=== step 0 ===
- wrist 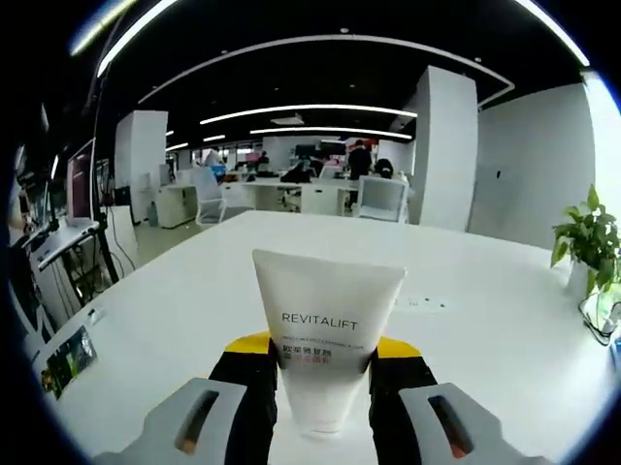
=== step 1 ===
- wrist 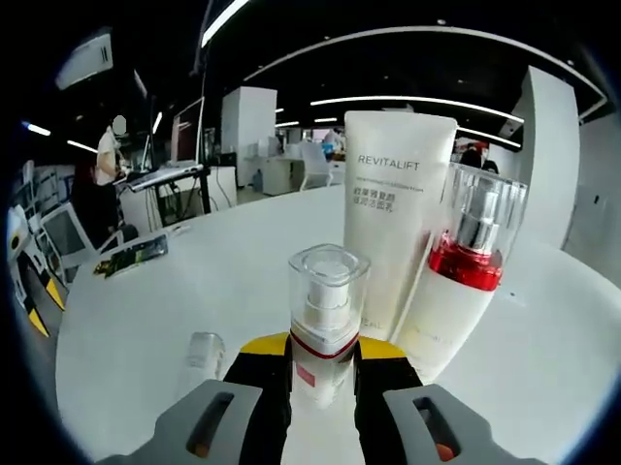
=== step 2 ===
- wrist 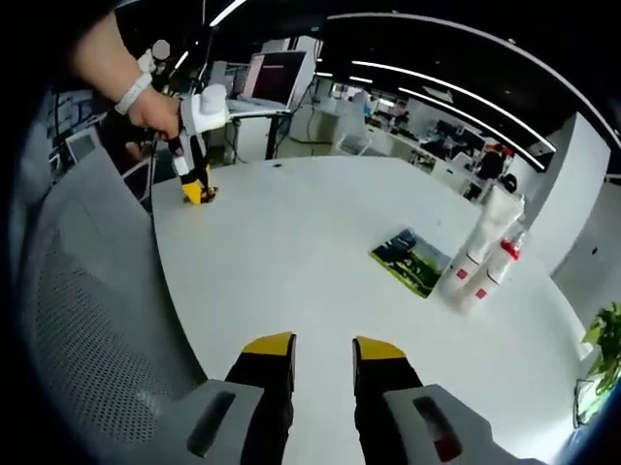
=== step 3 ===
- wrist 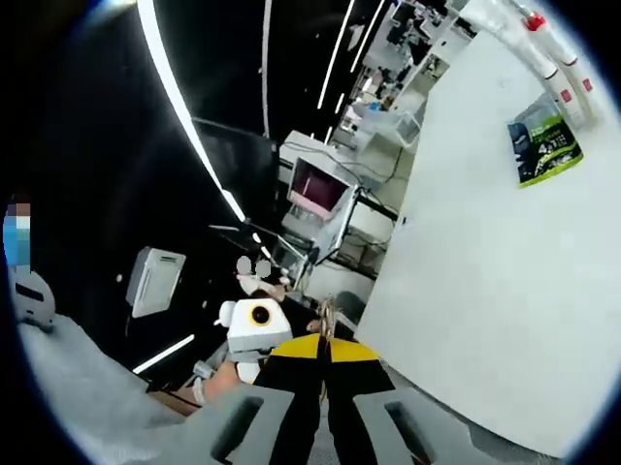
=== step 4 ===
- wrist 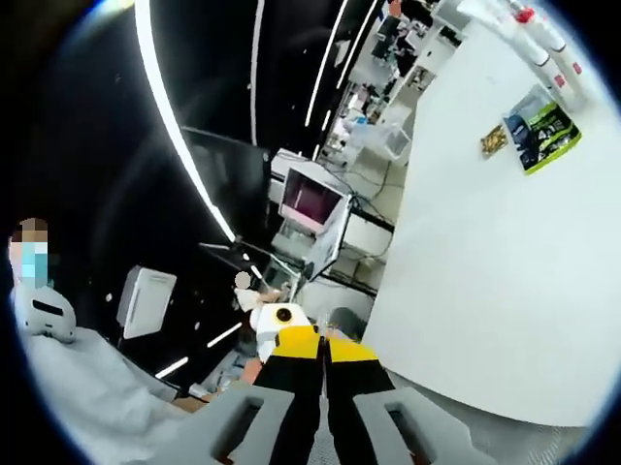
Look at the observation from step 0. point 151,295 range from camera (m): 0.29
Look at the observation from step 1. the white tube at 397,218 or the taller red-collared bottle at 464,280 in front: taller red-collared bottle
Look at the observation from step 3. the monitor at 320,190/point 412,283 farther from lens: monitor at 320,190
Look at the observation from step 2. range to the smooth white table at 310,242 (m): 0.30
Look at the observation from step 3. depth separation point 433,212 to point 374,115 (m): 1.49
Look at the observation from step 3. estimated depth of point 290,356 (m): 0.08
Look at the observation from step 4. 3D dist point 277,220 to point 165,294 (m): 3.61
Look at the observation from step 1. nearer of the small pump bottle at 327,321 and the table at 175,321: small pump bottle
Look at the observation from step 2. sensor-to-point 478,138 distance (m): 3.20
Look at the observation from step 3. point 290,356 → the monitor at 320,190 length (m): 0.77
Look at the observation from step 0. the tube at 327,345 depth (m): 0.08
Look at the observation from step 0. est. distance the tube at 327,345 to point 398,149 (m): 5.72
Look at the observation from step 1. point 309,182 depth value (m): 1.91
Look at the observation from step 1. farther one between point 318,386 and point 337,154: point 337,154
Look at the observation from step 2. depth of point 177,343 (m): 0.15
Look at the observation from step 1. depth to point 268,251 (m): 0.33
